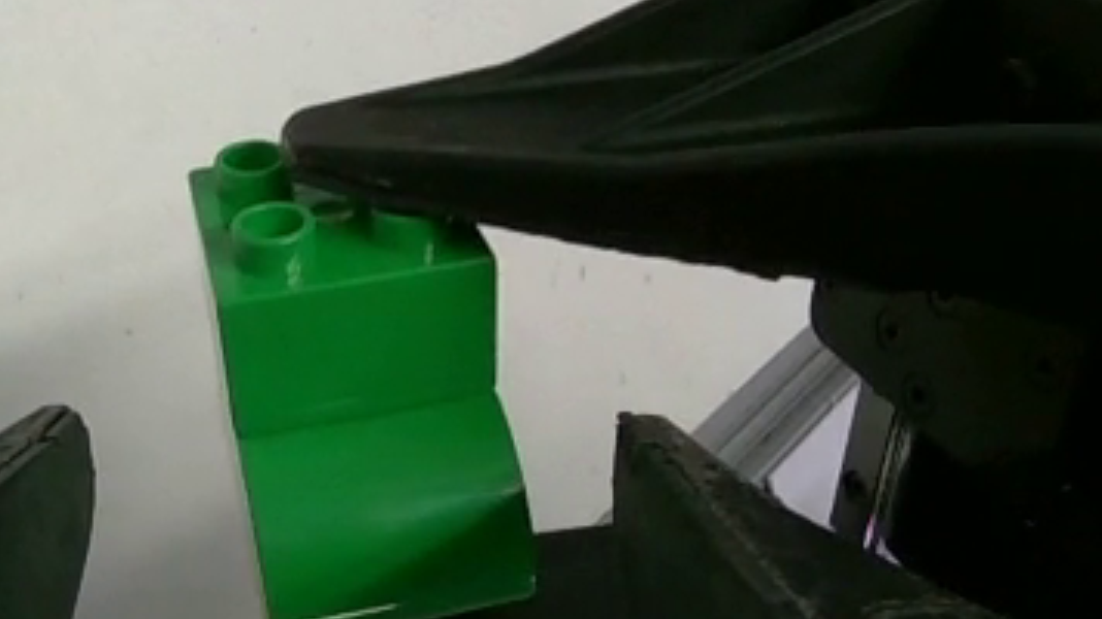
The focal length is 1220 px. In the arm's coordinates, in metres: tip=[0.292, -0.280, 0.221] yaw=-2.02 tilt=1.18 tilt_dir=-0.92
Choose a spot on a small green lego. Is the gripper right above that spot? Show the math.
Small green lego: at (357, 314)
Where the gripper would land: (348, 439)
Error right in the image ≈ -0.011 m
Error up in the image ≈ 0.014 m
Image right, in the arm's axes = (cos(yaw), sin(yaw)) = (cos(-2.02), sin(-2.02)) = (-0.434, -0.901)
Image up, in the arm's axes = (-sin(yaw), cos(yaw)) = (0.901, -0.434)
Move = error right × image right + error up × image up = -0.011 × (-0.434, -0.901) + 0.014 × (0.901, -0.434) = (0.017, 0.004) m
New position = tip + move = (0.292, -0.280) + (0.017, 0.004) = (0.309, -0.276) m
Distance to move = √(0.017² + 0.004²) = 0.017 m
Lined up (within 0.02 m)? 0.017 < 0.02, so yes
